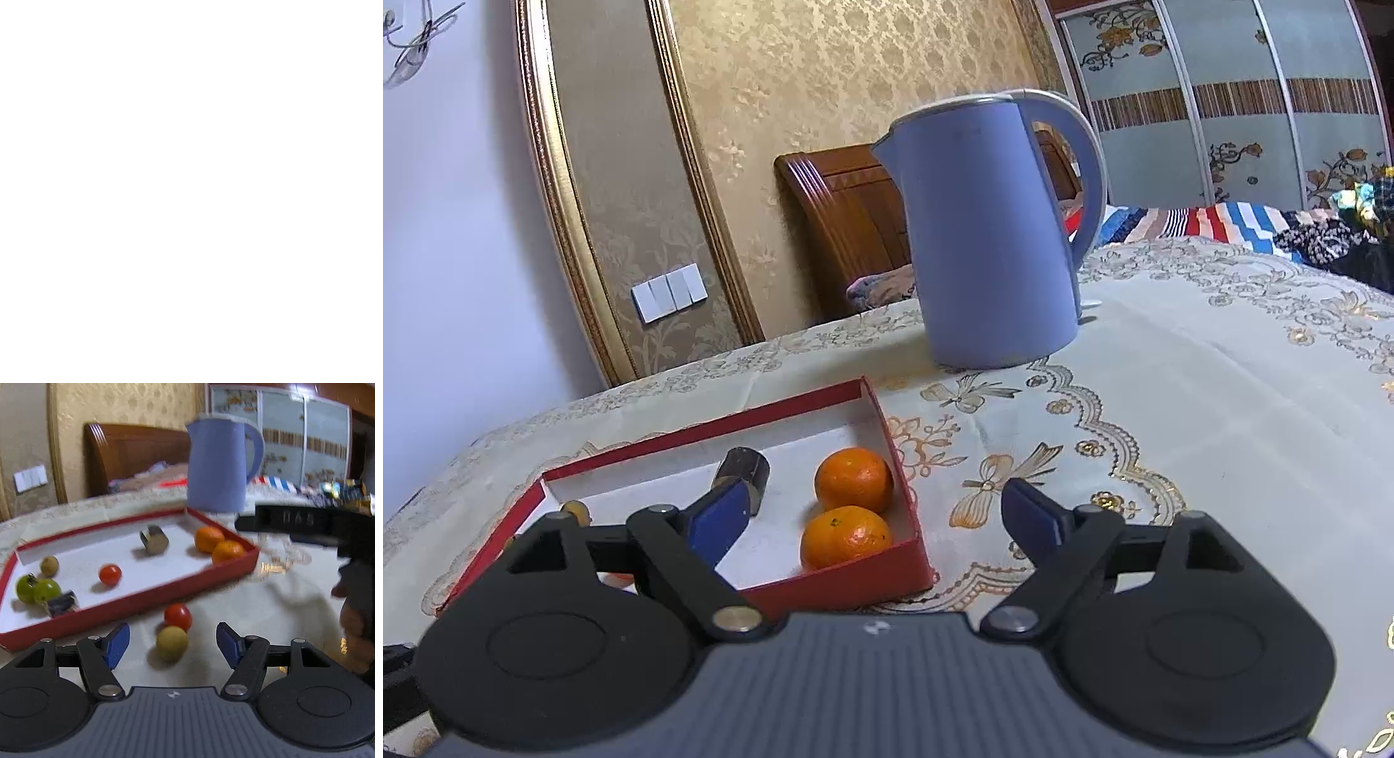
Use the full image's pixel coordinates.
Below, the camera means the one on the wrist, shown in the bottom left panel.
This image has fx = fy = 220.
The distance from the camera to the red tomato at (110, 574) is 23.5 centimeters.
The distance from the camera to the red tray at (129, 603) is 19.4 centimeters.
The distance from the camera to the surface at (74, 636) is 17.8 centimeters.
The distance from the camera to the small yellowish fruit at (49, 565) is 24.8 centimeters.
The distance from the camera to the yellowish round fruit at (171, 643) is 16.5 centimeters.
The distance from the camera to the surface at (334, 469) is 252.8 centimeters.
